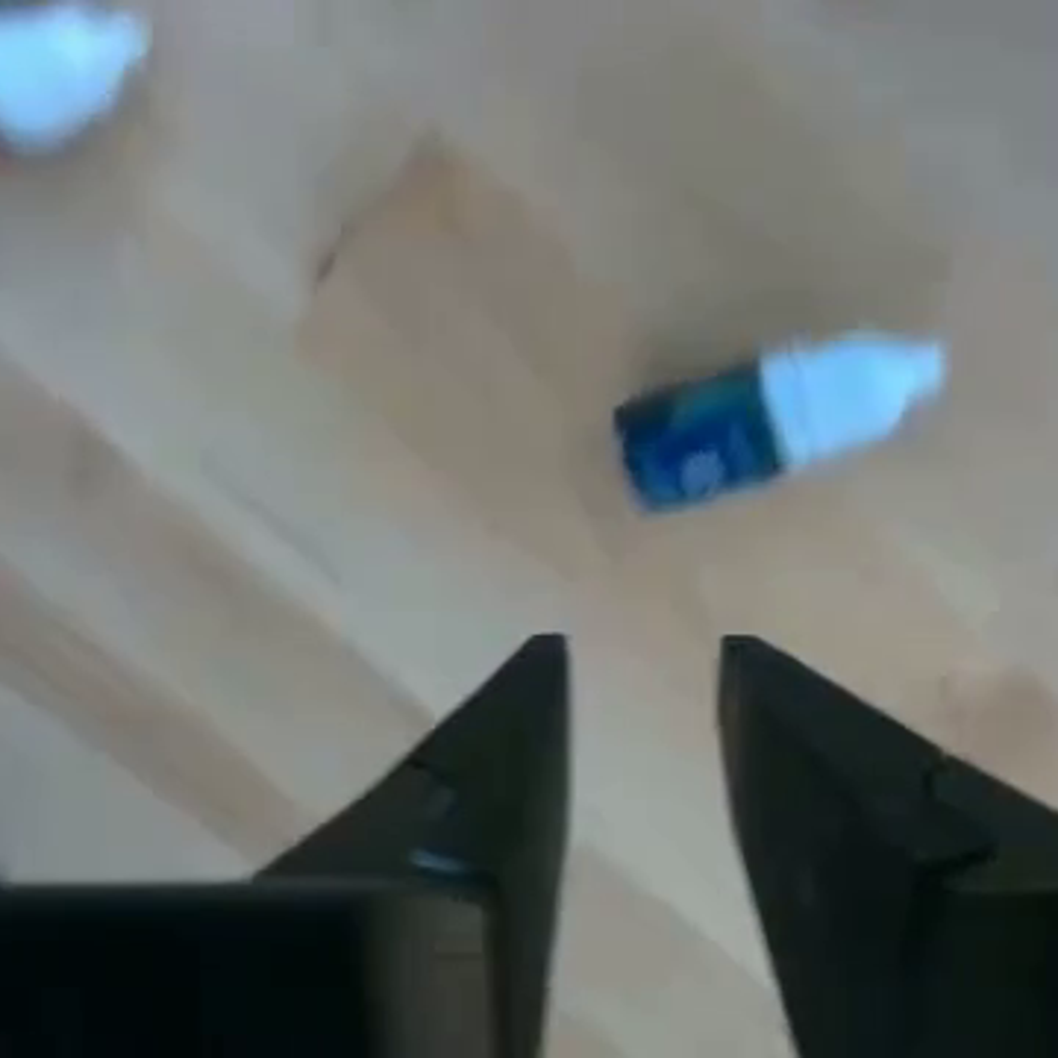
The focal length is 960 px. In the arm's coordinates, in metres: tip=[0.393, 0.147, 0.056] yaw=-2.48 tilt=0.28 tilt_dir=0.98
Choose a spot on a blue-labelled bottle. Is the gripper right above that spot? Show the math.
Blue-labelled bottle: at (730, 430)
Where the gripper would land: (729, 486)
Offset right in the picture ≈ 0.000 m
Offset up in the picture ≈ 0.015 m
Picture right, in the arm's axes = (cos(yaw), sin(yaw)) = (cos(-2.48), sin(-2.48)) = (-0.789, -0.614)
Picture up, in the arm's axes = (-sin(yaw), cos(yaw)) = (0.614, -0.789)
Move = offset right × picture right + offset up × picture up = 0.000 × (-0.789, -0.614) + 0.015 × (0.614, -0.789) = (0.009, -0.012) m
Target = tip + move = (0.393, 0.147) + (0.009, -0.012) = (0.402, 0.135) m
Length of the move = √(0.009² + (-0.012)²) = 0.015 m
Lined up (within 0.02 m)? 0.015 < 0.02, so yes
